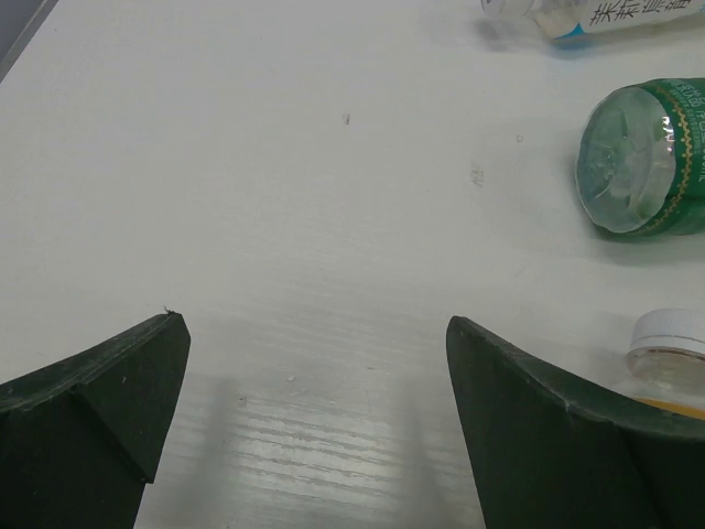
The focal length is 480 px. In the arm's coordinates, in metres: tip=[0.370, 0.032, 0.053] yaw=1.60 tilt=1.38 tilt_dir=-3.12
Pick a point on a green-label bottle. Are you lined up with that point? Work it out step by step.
Green-label bottle: pixel (685, 143)
Going straight down, the gripper lands at: (318, 369)
Error right in the picture ≈ 0.135 m
Error up in the picture ≈ 0.069 m
Picture right, in the arm's axes = (cos(yaw), sin(yaw)) = (cos(1.60), sin(1.60)) = (-0.029, 1.000)
Picture up, in the arm's axes = (-sin(yaw), cos(yaw)) = (-1.000, -0.029)
Move = error right × picture right + error up × picture up = 0.135 × (-0.029, 1.000) + 0.069 × (-1.000, -0.029) = (-0.073, 0.133) m
Target = tip + move = (0.370, 0.032) + (-0.073, 0.133) = (0.297, 0.165) m
Length of the move = √((-0.073)² + 0.133²) = 0.152 m
Lined up (within 0.02 m)? 0.152 ≥ 0.02, so no
